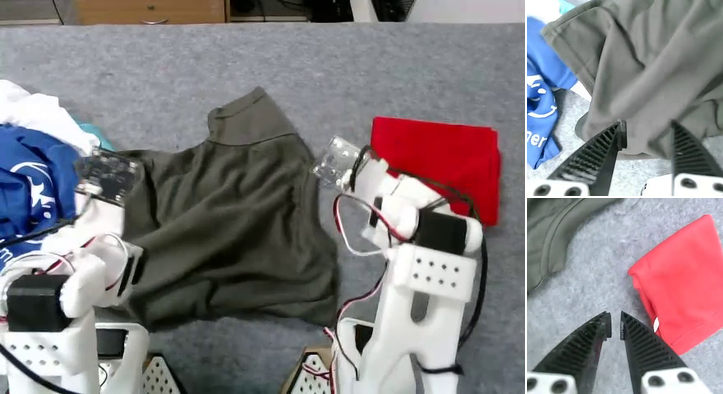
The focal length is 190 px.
distance camera the blue shirt @ (527, 86)
Roughly is fine. Spell it out.
twenty-four centimetres
Checking: how far is point (716, 142) from my camera right now? Roughly is fine. Spell it out.
twenty-three centimetres
Which sits further from the lens, point (554, 164) or point (539, 182)?
point (554, 164)
